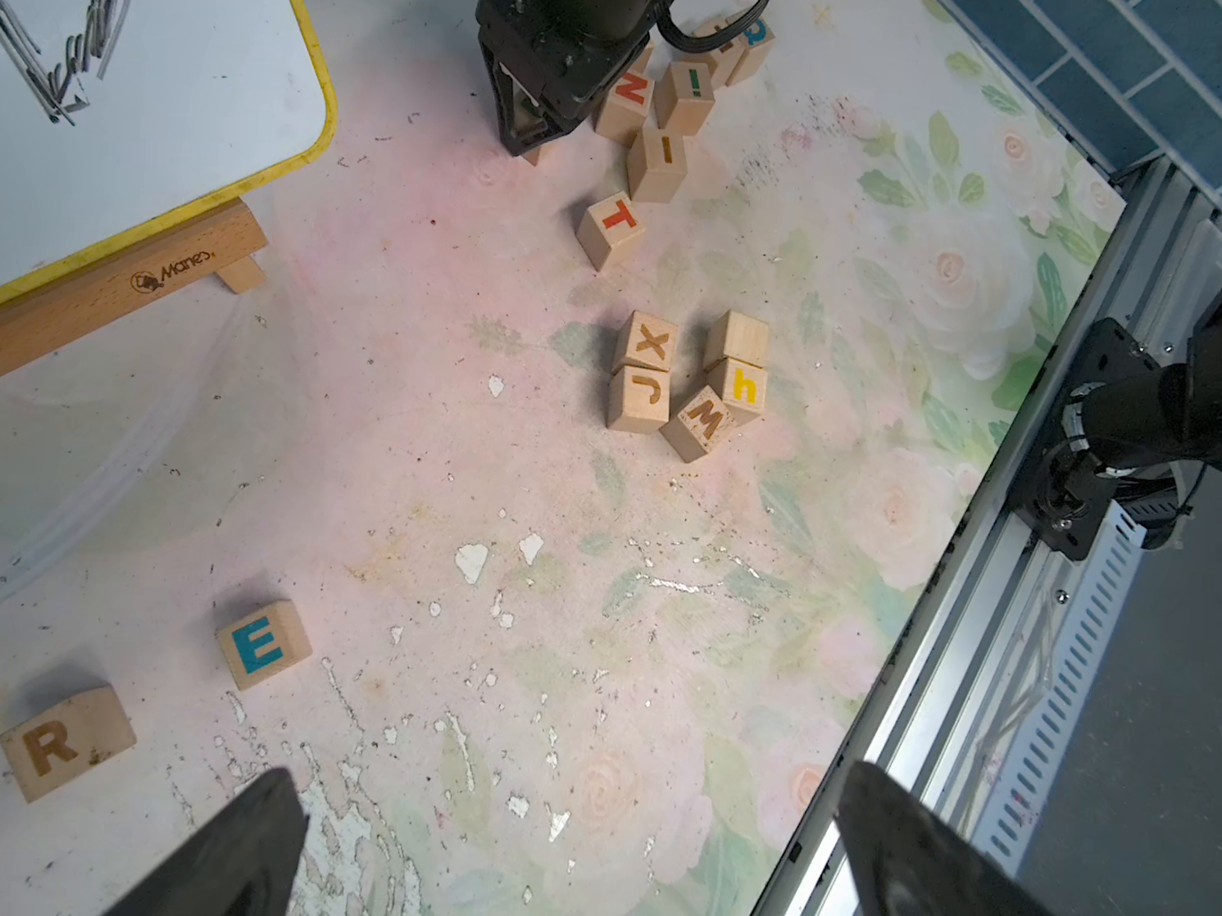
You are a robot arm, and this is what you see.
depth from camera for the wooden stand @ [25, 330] It's 236 millimeters away.
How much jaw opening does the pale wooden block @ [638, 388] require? Roughly 35 millimeters.
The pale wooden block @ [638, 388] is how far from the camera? Around 325 millimeters.
